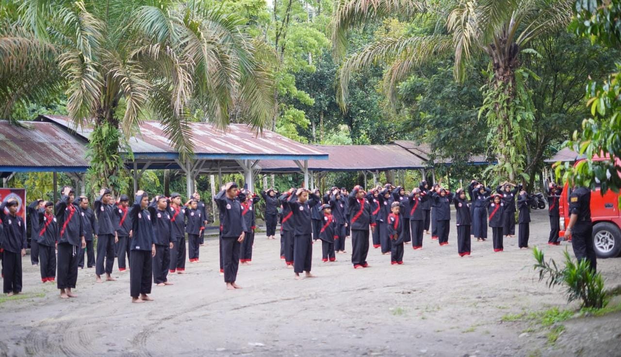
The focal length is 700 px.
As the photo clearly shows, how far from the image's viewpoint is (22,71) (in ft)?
57.5

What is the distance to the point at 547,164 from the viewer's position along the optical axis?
3912 cm

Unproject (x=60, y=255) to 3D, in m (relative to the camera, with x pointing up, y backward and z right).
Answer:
(-1.30, -11.71, -4.20)

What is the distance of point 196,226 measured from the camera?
56.3 feet

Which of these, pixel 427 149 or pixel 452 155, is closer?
pixel 452 155

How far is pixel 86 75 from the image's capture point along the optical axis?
53.2 ft

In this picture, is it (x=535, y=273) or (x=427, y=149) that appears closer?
(x=535, y=273)

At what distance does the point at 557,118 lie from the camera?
26688 mm

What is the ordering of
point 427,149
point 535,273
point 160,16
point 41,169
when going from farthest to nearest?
point 427,149 → point 41,169 → point 160,16 → point 535,273

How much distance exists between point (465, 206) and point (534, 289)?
659cm

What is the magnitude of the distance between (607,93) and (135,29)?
1363cm

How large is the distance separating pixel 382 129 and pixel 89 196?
26417 mm

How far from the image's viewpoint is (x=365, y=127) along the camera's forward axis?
4347 centimetres

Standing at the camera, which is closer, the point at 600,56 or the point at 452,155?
the point at 600,56

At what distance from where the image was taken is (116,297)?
463 inches

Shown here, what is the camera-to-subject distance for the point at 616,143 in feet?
19.4

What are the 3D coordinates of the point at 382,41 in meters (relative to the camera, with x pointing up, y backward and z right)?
(3.99, -20.34, 2.09)

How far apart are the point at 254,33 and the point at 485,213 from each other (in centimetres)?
1589

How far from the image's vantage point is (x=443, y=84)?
96.5ft

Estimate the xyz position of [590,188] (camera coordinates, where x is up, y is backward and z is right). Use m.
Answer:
(-0.09, -6.61, 2.66)

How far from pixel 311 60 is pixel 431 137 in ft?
44.2

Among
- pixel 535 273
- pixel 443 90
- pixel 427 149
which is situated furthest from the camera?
pixel 427 149

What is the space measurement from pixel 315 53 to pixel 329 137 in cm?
808
